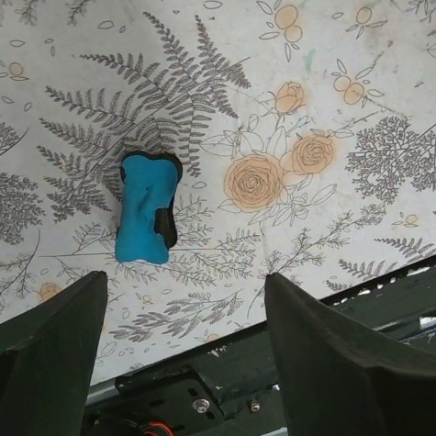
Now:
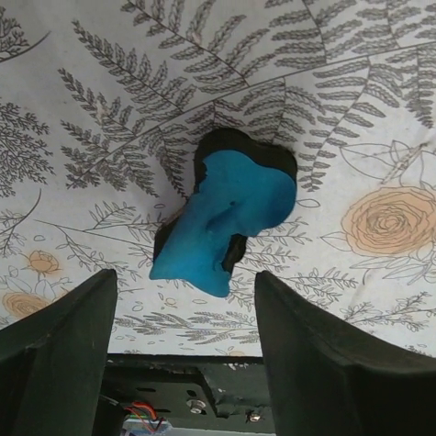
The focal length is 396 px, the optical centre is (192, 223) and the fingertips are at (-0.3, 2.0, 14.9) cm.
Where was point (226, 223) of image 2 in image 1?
[148, 202]
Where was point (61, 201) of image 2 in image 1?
[53, 235]
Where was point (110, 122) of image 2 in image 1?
[71, 169]
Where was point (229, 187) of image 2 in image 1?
[141, 178]
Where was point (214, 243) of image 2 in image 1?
[145, 218]
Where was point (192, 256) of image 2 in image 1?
[137, 235]
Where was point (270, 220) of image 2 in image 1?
[170, 192]
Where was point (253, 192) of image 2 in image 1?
[155, 176]
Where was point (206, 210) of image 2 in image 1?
[134, 197]
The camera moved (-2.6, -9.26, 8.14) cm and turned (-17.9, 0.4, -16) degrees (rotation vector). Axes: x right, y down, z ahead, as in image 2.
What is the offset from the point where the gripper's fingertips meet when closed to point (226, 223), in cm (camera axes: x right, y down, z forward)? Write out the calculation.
Match in image 1: (148, 202)
Lens distortion: small
Corrected for the turn = (148, 202) rotated by (17.9, -0.4, 16) degrees = (168, 60)
Disparity in y = 60 − 223 = -163 px
Pixels from centre = 60 − 223 = -163 px
Depth = (focal length × move down − pixels from centre × move ahead) ÷ disparity = (396 × (-9.26) − (-163) × 8.14) ÷ (-163) = (-3666.96 − (-1326.82)) ÷ (-163) = -2340.14 ÷ (-163) = 14.4 cm
Right of the camera = (x − centre x) × depth ÷ focal length = (226 − 192) × 14.4 ÷ 396 = 1.2 cm
Down from the camera = (y − centre y) × depth ÷ focal length = (223 − 223) × 14.4 ÷ 396 = 0.0 cm
From the fingertips = (right, down, depth) − fingertips = (1.2, 0.0, 14.4) − (-0.3, 2.0, 14.9) = (1.5, -2.0, -0.5) cm
Would the fingertips close on that exact spot? maybe
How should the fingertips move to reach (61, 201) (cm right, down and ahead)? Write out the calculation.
Match in image 1: (53, 235)
Lens distortion: small
Corrected for the turn = (53, 235) rotated by (17.9, -0.4, 16) degrees = (62, 67)
Disparity in y = 67 − 201 = -134 px
Pixels from centre = 67 − 223 = -156 px
Depth = (focal length × move down − pixels from centre × move ahead) ÷ disparity = (396 × (-9.26) − (-156) × 8.14) ÷ (-134) = (-3666.96 − (-1269.84)) ÷ (-134) = -2397.12 ÷ (-134) = 17.9 cm
Right of the camera = (x − centre x) × depth ÷ focal length = (61 − 192) × 17.9 ÷ 396 = -5.9 cm
Down from the camera = (y − centre y) × depth ÷ focal length = (201 − 223) × 17.9 ÷ 396 = -1.0 cm
From the fingertips = (right, down, depth) − fingertips = (-5.9, -1.0, 17.9) − (-0.3, 2.0, 14.9) = (-5.6, -3.0, 3.0) cm
Would the fingertips close on that exact spot? no
